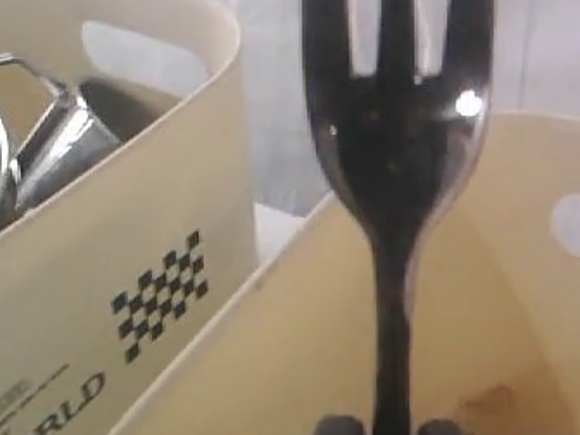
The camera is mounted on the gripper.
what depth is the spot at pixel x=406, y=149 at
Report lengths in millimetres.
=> 107 mm
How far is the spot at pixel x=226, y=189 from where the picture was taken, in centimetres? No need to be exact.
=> 34 cm
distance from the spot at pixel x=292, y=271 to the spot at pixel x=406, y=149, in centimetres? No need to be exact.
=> 14 cm
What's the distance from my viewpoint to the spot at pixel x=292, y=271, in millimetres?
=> 249 mm
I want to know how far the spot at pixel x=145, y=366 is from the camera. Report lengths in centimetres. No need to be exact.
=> 35 cm
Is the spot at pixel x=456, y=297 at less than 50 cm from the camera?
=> Yes
